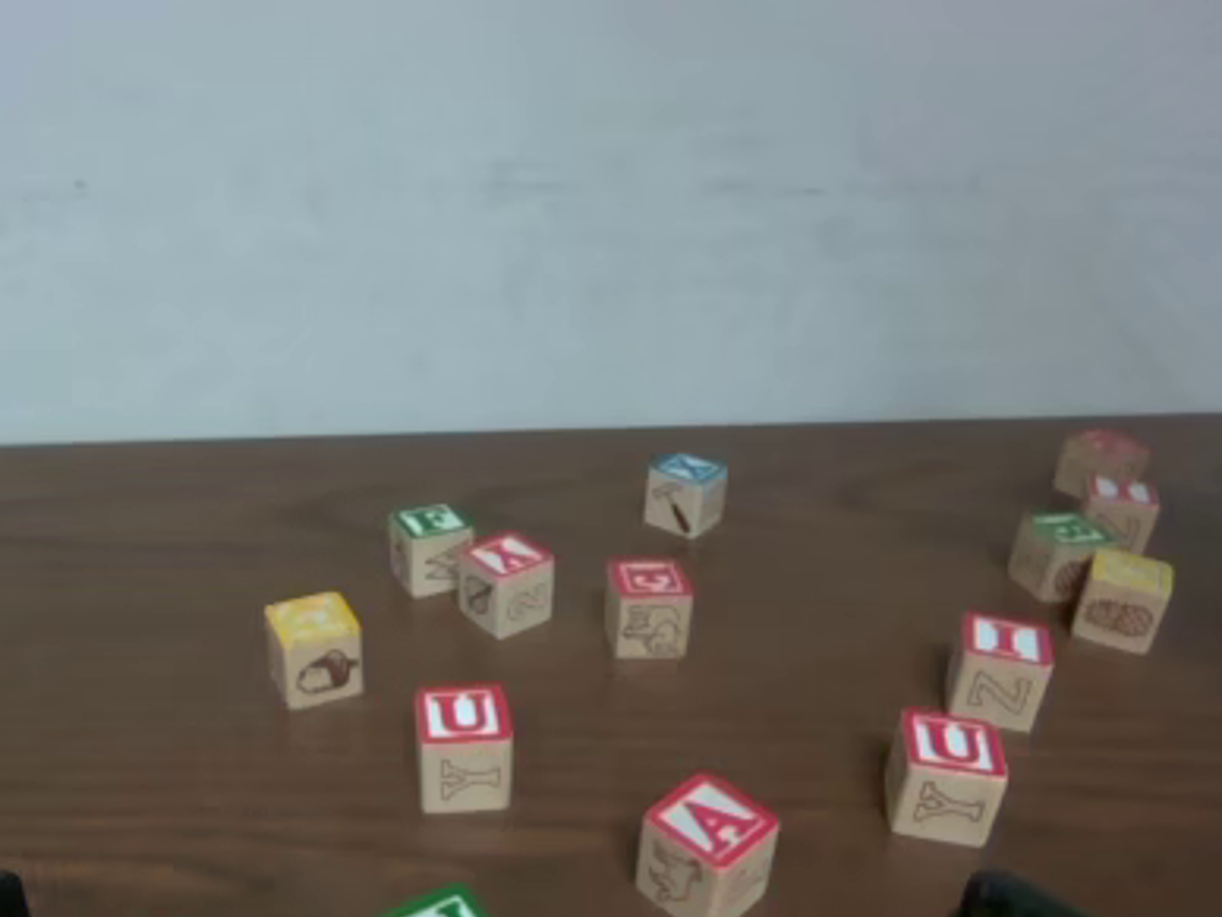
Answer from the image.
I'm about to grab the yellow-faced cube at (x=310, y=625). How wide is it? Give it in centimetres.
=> About 3.6 centimetres, judging by the image.
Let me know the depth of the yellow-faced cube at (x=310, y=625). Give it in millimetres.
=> Depth: 391 millimetres.
